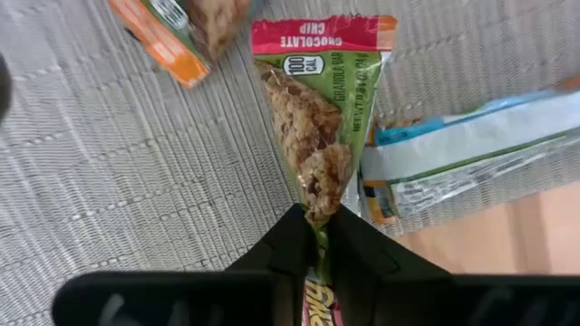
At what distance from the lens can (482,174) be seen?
0.116 meters

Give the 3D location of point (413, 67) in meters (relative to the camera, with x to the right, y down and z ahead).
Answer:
(0.048, -0.039, 0.115)

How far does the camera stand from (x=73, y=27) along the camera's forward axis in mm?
103

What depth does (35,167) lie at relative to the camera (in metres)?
0.112

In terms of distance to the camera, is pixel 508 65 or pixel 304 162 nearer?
pixel 304 162

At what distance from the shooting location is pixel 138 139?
0.372ft

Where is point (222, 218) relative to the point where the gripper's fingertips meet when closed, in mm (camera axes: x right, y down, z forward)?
(-39, 3, 13)

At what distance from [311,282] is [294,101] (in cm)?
5.5

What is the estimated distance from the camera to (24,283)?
122 millimetres

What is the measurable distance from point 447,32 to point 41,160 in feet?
0.543

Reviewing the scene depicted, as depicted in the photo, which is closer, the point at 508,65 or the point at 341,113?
the point at 341,113

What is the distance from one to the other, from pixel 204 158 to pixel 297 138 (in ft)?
0.145

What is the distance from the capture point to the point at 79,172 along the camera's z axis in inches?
4.49

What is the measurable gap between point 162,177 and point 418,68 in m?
0.111

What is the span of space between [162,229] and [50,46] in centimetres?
7.9

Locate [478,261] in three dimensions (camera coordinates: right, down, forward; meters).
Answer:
(0.088, 0.045, 0.137)

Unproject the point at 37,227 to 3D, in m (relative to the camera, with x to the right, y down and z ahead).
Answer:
(-0.103, 0.025, 0.117)

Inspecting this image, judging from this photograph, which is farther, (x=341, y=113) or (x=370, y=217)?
(x=370, y=217)

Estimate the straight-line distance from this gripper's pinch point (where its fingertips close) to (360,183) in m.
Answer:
0.021

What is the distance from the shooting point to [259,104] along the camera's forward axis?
11.4 cm

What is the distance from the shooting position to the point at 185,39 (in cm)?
9.8

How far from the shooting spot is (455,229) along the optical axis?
132 mm

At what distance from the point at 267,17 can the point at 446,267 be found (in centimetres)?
13.3

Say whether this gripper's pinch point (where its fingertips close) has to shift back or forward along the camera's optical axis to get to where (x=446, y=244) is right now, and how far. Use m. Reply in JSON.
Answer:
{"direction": "forward", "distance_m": 0.024}

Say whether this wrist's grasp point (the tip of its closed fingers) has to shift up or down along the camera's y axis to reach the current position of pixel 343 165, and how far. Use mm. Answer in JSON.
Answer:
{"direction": "up", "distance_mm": 19}
